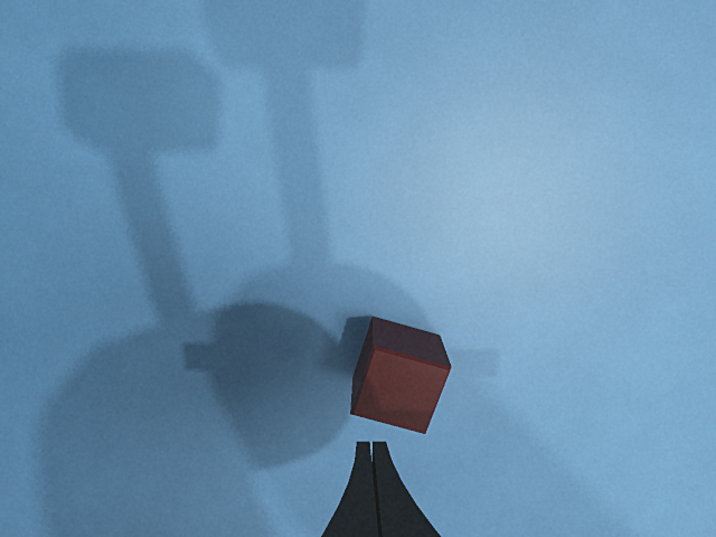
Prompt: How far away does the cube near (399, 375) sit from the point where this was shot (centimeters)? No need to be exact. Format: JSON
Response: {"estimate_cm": 18}

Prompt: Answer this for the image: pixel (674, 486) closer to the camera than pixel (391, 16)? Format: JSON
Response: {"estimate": false}

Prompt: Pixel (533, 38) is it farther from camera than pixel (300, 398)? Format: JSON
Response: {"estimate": false}

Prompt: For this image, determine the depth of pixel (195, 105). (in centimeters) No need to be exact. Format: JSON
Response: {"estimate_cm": 19}

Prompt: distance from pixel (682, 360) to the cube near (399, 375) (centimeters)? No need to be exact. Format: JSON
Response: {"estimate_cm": 14}

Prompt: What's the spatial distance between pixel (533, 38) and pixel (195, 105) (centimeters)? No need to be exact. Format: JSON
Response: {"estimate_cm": 14}

